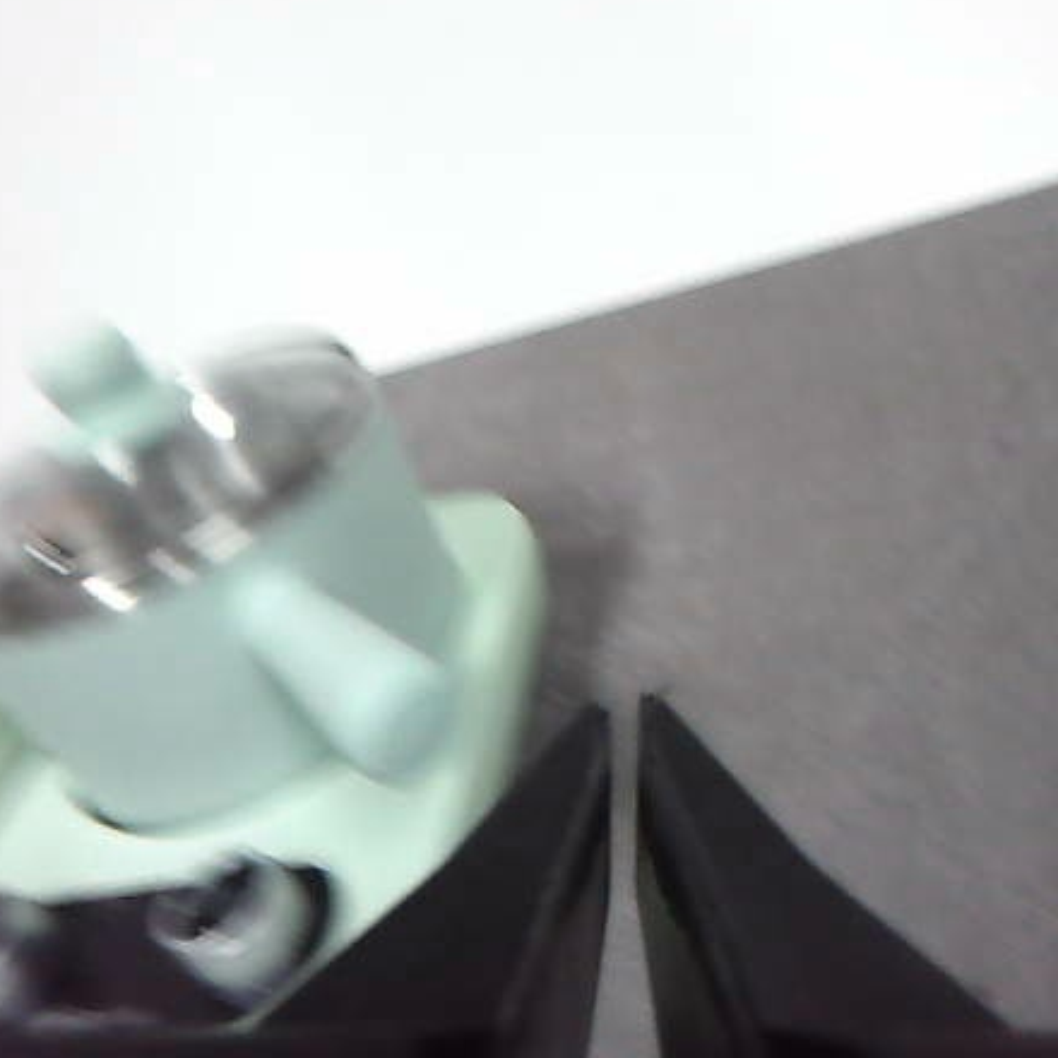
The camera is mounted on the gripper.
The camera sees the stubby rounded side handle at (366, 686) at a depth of 26.0cm.
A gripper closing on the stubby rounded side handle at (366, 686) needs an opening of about 2.8cm.
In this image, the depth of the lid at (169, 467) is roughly 35.7cm.
